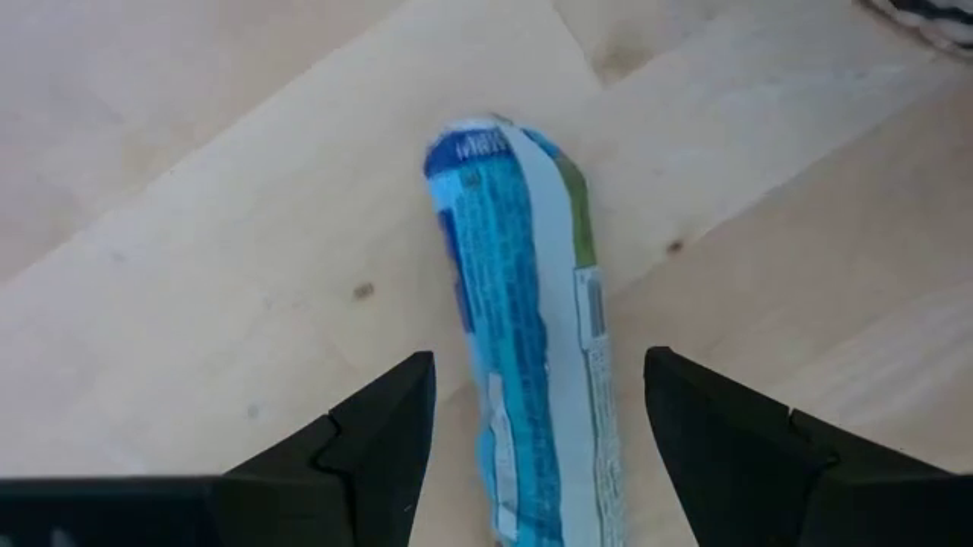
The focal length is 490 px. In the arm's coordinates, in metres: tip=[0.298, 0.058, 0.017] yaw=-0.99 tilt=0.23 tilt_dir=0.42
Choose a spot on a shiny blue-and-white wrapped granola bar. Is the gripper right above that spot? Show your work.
Shiny blue-and-white wrapped granola bar: pixel (520, 321)
Where the gripper would land: (534, 361)
Offset right in the picture ≈ -0.003 m
Offset up in the picture ≈ 0.009 m
Picture right, in the arm's axes = (cos(yaw), sin(yaw)) = (cos(-0.99), sin(-0.99)) = (0.549, -0.836)
Picture up, in the arm's axes = (-sin(yaw), cos(yaw)) = (0.836, 0.549)
Move = offset right × picture right + offset up × picture up = -0.003 × (0.549, -0.836) + 0.009 × (0.836, 0.549) = (0.006, 0.007) m
Target = tip + move = (0.298, 0.058) + (0.006, 0.007) = (0.304, 0.065) m
Distance to move = √(0.006² + 0.007²) = 0.009 m
Lined up (within 0.02 m)? 0.009 < 0.02, so yes
